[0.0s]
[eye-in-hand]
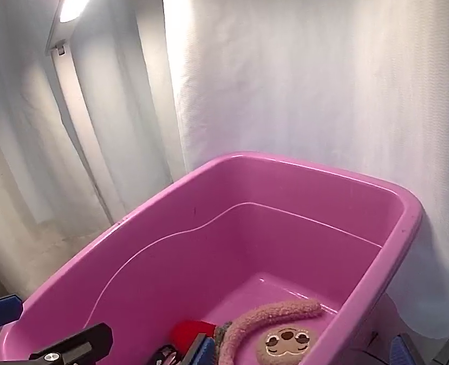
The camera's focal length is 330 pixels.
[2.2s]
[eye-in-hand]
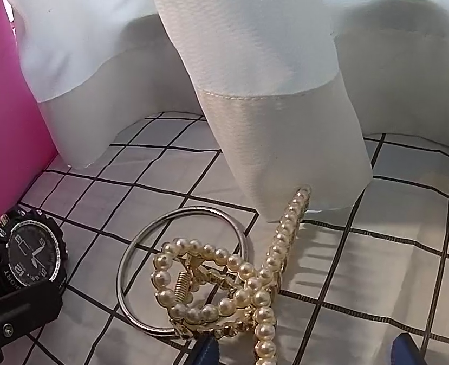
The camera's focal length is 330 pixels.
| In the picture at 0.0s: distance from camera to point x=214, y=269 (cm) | 42.1 |
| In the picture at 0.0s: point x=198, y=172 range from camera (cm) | 39.1 |
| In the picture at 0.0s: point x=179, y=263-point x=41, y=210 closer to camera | point x=179, y=263 |
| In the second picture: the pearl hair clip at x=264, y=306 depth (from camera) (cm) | 10.4 |
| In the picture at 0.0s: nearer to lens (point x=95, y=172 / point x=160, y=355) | point x=160, y=355 |
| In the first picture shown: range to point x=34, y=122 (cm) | 47.0 |
